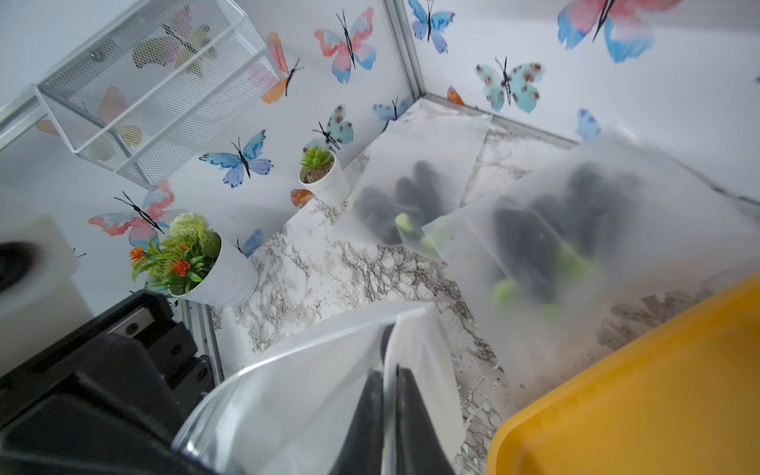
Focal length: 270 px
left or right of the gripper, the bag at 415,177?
Right.
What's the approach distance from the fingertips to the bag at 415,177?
The bag at 415,177: 0.430 metres.
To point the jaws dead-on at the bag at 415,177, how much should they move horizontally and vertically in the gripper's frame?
The gripper should go 0.059 metres to the right and 0.043 metres down.
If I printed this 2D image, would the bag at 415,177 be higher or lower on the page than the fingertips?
In the 2D image, the bag at 415,177 appears higher than the fingertips.
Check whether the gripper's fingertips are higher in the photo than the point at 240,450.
Yes.
